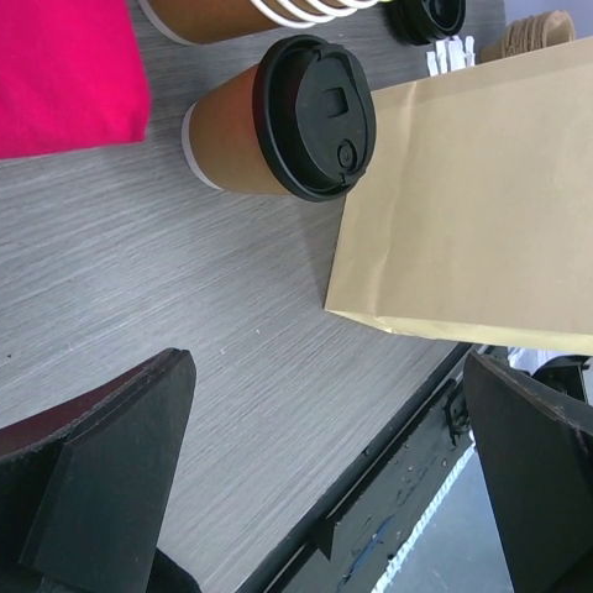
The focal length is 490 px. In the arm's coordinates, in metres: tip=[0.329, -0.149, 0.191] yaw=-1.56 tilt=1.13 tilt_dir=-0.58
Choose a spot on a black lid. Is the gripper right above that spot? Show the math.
Black lid: pixel (310, 101)
Spot straight below the gripper: (80, 327)
Gap right in the image ≈ 0.070 m
Gap up in the image ≈ 0.115 m
Image right, in the arm's axes = (cos(yaw), sin(yaw)) = (cos(-1.56), sin(-1.56)) = (0.011, -1.000)
Image up, in the arm's axes = (-sin(yaw), cos(yaw)) = (1.000, 0.011)
Move = gap right × image right + gap up × image up = 0.070 × (0.011, -1.000) + 0.115 × (1.000, 0.011) = (0.116, -0.069) m
Goal = tip + move = (0.329, -0.149) + (0.116, -0.069) = (0.445, -0.218) m
Length of the move = √(0.116² + (-0.069)²) = 0.135 m
Lined up (within 0.02 m)? 0.135 ≥ 0.02, so no
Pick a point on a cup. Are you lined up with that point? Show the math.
Cup: pixel (285, 129)
Spot straight below the gripper: (80, 327)
Gap right in the image ≈ 0.059 m
Gap up in the image ≈ 0.100 m
Image right, in the arm's axes = (cos(yaw), sin(yaw)) = (cos(-1.56), sin(-1.56)) = (0.011, -1.000)
Image up, in the arm's axes = (-sin(yaw), cos(yaw)) = (1.000, 0.011)
Move = gap right × image right + gap up × image up = 0.059 × (0.011, -1.000) + 0.100 × (1.000, 0.011) = (0.101, -0.058) m
Goal = tip + move = (0.329, -0.149) + (0.101, -0.058) = (0.430, -0.207) m
Length of the move = √(0.101² + (-0.058)²) = 0.116 m
Lined up (within 0.02 m)? 0.116 ≥ 0.02, so no
